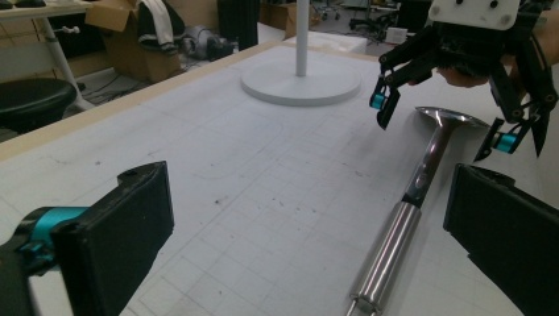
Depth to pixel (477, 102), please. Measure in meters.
Roughly 0.447 m.

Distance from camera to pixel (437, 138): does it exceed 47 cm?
Nope.

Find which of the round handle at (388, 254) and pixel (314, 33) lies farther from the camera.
Pixel (314, 33).

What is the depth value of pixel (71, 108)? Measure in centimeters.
Roughly 172.5 cm.

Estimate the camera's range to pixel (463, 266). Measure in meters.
Roughly 0.210 m.

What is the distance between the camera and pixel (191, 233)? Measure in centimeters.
Roughly 23.5 cm.

